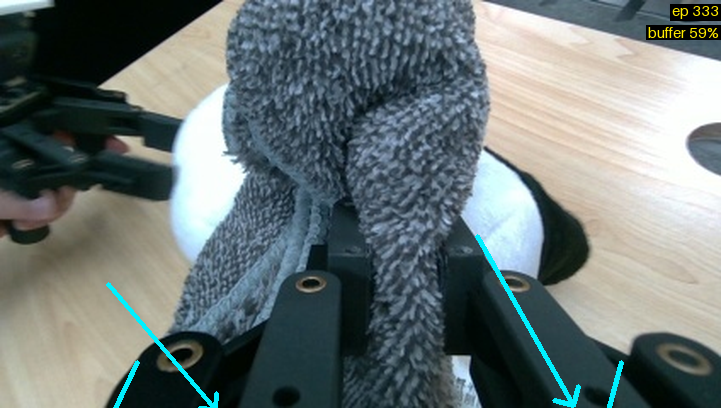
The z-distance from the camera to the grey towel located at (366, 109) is 8.5cm.
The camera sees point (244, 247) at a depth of 10.3cm.
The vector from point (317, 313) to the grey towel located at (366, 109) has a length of 4.7cm.
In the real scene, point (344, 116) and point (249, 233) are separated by 4.5cm, point to point.
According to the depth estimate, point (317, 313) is 6.3cm from the camera.
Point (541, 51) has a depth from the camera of 32.7cm.
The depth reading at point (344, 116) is 8.5cm.
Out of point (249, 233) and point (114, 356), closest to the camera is point (249, 233).
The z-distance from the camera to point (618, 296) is 21.0cm.
